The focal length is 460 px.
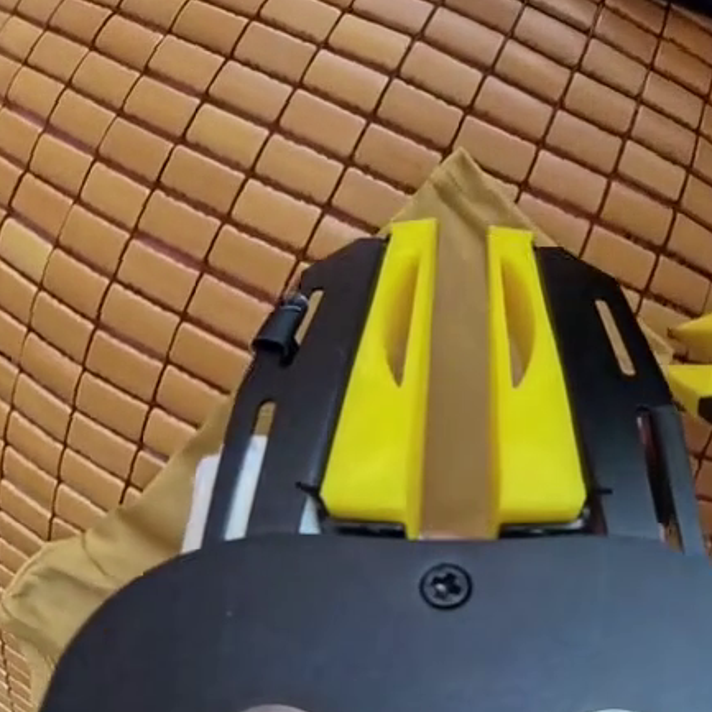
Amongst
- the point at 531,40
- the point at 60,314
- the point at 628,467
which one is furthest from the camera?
the point at 60,314

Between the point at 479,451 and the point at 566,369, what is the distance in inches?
4.94

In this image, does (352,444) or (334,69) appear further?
(334,69)

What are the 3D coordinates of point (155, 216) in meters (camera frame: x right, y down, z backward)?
(-0.096, -0.059, -0.203)

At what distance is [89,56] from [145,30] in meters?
0.034

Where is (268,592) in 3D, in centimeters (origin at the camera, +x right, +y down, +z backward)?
(-1.2, 3.1, -5.8)

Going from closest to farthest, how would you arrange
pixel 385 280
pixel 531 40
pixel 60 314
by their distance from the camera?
1. pixel 385 280
2. pixel 531 40
3. pixel 60 314

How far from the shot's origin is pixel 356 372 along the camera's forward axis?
85 mm

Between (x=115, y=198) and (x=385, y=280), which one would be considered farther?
(x=115, y=198)

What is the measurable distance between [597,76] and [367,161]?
0.122m

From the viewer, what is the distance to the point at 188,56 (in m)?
0.188

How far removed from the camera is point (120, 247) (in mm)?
206

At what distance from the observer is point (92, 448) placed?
0.739ft

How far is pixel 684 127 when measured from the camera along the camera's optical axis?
17.1 cm

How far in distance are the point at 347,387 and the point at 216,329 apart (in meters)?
0.141

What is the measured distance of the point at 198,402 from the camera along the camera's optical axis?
0.217 metres

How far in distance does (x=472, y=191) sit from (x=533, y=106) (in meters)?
0.055

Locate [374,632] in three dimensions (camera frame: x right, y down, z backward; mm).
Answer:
(1, 34, -53)

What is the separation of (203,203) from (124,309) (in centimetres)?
6.3

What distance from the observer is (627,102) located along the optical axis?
17.1cm

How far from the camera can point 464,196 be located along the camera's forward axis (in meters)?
0.181

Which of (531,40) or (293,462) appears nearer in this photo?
(293,462)

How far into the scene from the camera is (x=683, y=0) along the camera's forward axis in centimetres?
15.2
